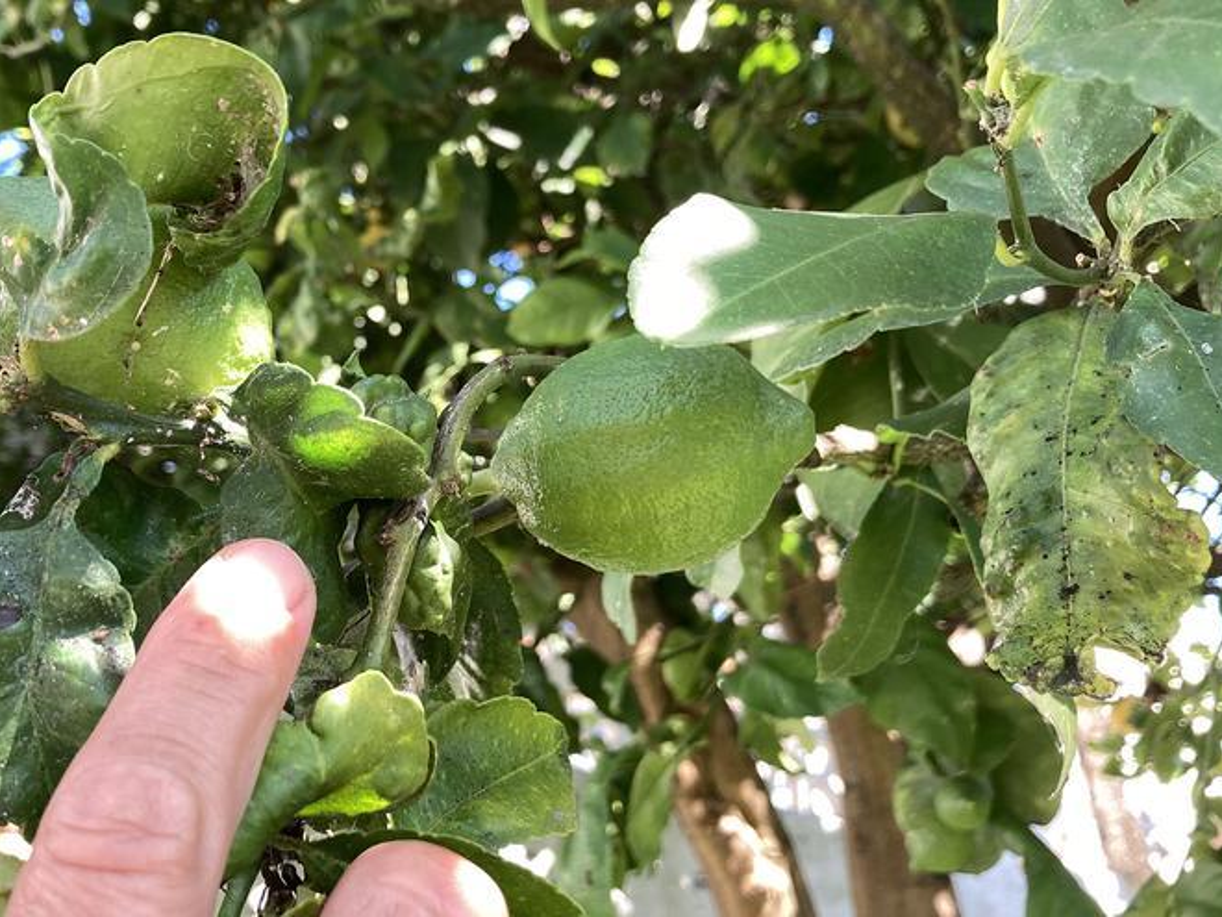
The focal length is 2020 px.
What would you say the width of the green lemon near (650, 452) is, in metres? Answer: 0.047 m.
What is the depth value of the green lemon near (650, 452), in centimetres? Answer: 40.2 cm.
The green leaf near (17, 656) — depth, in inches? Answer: 13.9 in.
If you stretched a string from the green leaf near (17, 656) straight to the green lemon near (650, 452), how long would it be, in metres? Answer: 0.131 m.
